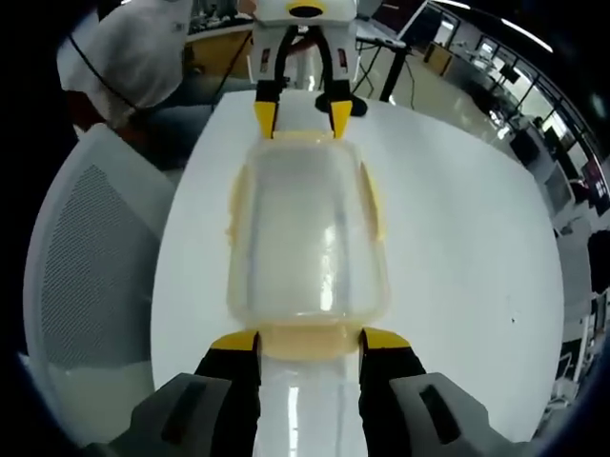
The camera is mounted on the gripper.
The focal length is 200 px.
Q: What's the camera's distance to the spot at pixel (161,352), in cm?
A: 16.4
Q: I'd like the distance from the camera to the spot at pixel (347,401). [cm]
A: 16.6
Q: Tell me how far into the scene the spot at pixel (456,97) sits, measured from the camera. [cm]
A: 220.3
